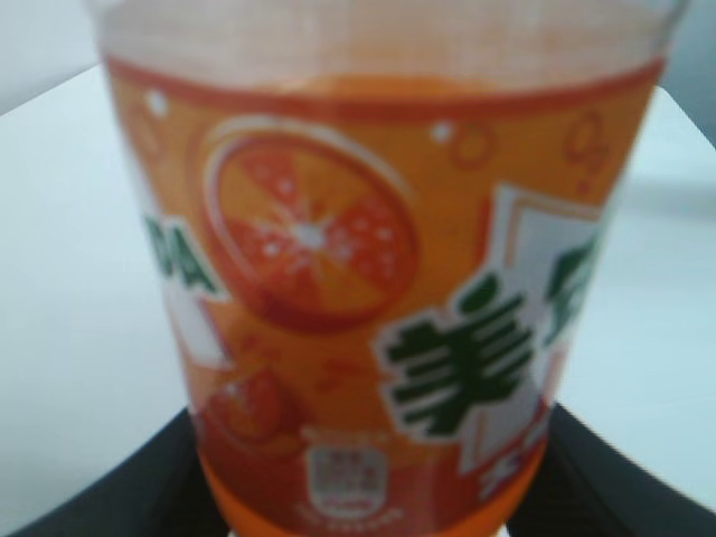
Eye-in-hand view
(1) distance camera pixel [629, 483]
[centimetres] No need to be exact. Return JSON.
Solution: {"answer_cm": 8}
(2) distance from camera to pixel [45, 65]? [centimetres] No need to be exact. Return JSON.
Solution: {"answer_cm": 44}
(3) What distance separates pixel [29, 446] from pixel [571, 424]? [centimetres] No need to be exact. Return JSON.
Solution: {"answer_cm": 19}
(4) For this image, determine the depth of pixel [107, 291]. [centimetres] No need to be exact. Return JSON.
Solution: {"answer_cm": 26}
(5) Taking depth into account, what's the distance between pixel [137, 309] and pixel [629, 483]? [centimetres] No need to be exact. Return JSON.
Solution: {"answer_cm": 23}
(6) Work out how far pixel [137, 309] is from the camera's viewpoint. [centimetres] No need to be exact. Return JSON.
Solution: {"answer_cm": 25}
(7) What's the camera's distance to pixel [29, 446]? [centimetres] No need to be exact. Return JSON.
Solution: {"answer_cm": 19}
(8) Find the distance between pixel [571, 424] and the camera. [centimetres] No need to be exact. Return JSON.
Solution: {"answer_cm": 9}
